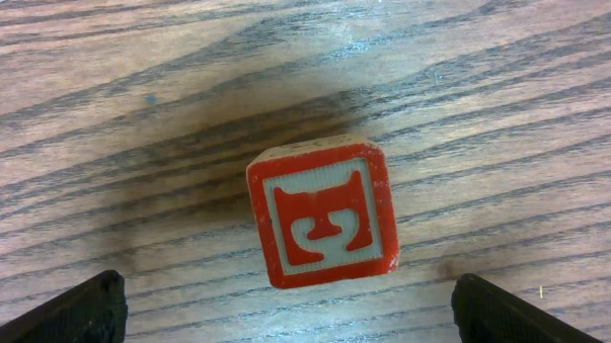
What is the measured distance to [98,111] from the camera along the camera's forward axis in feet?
0.32

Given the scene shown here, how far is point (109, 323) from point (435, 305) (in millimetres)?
96

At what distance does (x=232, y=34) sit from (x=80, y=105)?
5.2cm

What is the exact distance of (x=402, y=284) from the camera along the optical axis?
0.11m

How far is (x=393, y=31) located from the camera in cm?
9.5

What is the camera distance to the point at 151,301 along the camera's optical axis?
0.11m

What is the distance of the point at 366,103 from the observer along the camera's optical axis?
0.322 ft

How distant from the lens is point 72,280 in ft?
0.35

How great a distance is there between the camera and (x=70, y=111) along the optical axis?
0.10 meters

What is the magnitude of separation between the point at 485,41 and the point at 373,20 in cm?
3.3

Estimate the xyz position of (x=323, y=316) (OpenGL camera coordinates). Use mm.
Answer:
(6, -48, -109)

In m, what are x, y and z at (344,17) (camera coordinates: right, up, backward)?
(0.011, 0.044, -0.094)

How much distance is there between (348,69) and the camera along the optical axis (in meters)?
0.10

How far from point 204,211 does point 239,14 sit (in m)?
0.06

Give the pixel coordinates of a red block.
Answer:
[323,213]
